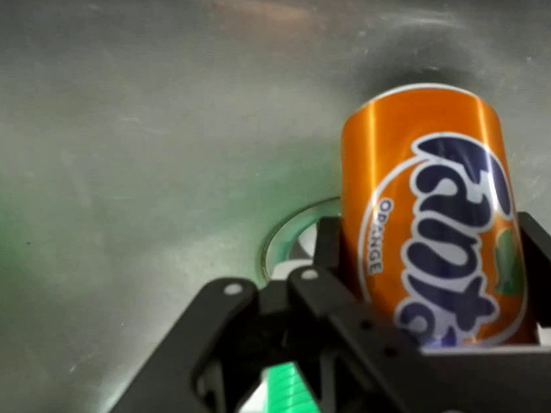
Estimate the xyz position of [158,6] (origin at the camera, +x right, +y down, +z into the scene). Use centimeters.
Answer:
(-3.8, -6.5, 16.1)

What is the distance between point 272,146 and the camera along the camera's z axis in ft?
0.669

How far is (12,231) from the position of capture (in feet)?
0.740

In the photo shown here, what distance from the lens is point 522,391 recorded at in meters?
0.081

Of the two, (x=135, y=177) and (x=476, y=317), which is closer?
(x=476, y=317)

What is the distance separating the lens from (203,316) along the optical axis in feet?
0.364

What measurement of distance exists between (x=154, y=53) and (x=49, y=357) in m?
0.190

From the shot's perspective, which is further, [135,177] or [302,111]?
[135,177]

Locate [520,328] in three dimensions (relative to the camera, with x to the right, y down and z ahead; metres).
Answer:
(0.064, 0.032, 0.121)

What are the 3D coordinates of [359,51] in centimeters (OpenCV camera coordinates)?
(3.0, -5.6, 16.8)

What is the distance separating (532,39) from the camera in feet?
0.519

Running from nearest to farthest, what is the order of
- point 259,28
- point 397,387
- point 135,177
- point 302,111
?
point 397,387 → point 259,28 → point 302,111 → point 135,177

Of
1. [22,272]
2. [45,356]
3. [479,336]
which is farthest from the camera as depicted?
[45,356]

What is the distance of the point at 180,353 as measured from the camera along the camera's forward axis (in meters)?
0.099

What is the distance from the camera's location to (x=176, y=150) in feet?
0.676

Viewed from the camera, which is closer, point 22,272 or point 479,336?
point 479,336

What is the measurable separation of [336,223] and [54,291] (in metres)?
0.170

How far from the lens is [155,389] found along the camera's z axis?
0.295ft

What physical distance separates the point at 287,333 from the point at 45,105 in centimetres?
13.0

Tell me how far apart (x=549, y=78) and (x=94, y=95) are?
170 millimetres

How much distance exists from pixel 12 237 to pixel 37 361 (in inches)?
3.20

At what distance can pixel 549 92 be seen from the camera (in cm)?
17.3

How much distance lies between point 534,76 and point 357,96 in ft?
0.218
